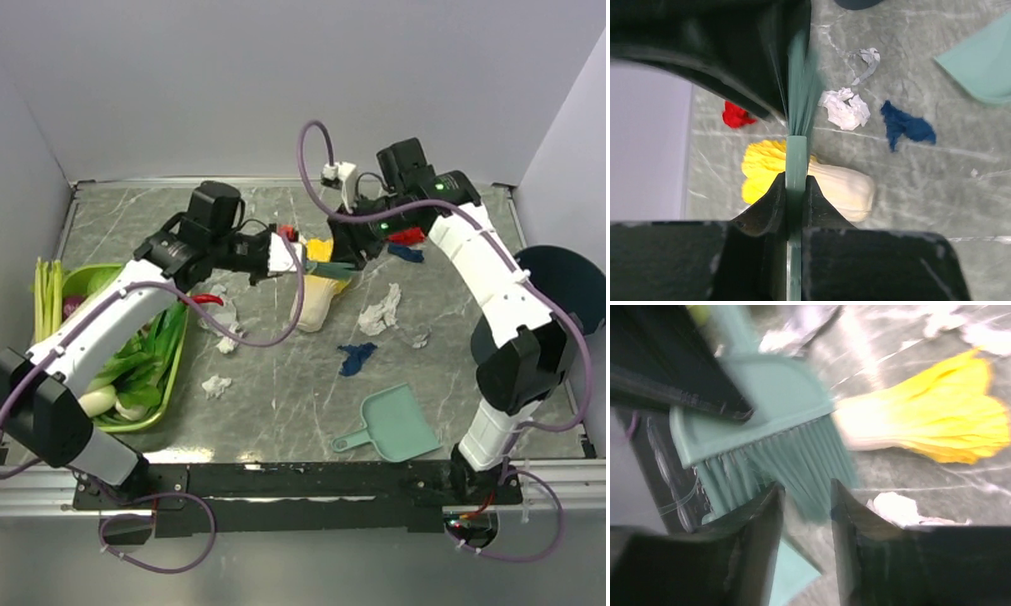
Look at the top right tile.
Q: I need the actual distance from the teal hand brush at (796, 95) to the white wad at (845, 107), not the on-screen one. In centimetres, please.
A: approx. 28.2 centimetres
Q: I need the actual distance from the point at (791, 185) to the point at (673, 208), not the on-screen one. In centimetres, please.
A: approx. 56.8 centimetres
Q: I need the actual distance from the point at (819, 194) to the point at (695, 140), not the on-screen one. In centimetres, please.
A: approx. 57.8 centimetres
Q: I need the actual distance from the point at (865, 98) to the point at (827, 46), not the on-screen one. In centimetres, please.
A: approx. 14.7 centimetres
